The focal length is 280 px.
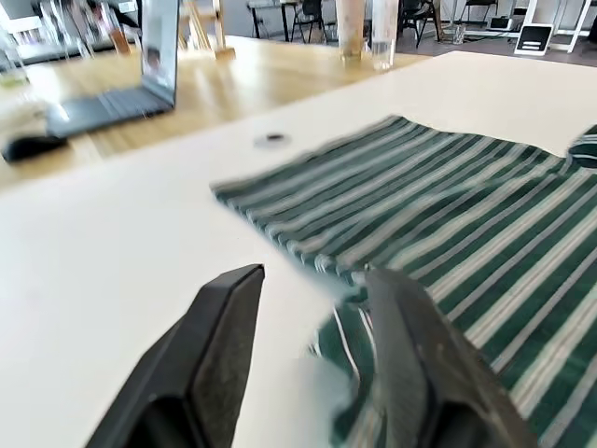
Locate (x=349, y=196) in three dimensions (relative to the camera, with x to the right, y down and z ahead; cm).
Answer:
(4.5, -4.9, 28.9)

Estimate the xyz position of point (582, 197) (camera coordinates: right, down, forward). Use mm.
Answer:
(248, -42, 250)

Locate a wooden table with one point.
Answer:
[243,76]

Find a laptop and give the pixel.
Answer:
(131, 102)

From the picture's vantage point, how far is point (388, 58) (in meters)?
0.681

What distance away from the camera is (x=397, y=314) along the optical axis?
0.067 metres

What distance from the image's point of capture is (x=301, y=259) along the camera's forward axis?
0.231 meters

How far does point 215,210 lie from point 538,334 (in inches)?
10.94

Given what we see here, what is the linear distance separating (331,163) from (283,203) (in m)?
0.093

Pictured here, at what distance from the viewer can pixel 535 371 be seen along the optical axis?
5.98 inches

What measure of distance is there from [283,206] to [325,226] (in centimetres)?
5.4

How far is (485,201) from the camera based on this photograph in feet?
0.850

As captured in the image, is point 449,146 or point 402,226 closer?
point 402,226

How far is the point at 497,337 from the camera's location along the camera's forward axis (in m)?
0.167

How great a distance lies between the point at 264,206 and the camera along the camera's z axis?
287 millimetres

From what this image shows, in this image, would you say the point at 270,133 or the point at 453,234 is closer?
the point at 453,234

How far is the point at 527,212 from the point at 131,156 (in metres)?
0.458

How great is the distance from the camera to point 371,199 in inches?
11.06

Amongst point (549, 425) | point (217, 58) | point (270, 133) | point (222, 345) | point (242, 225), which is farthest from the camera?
point (217, 58)
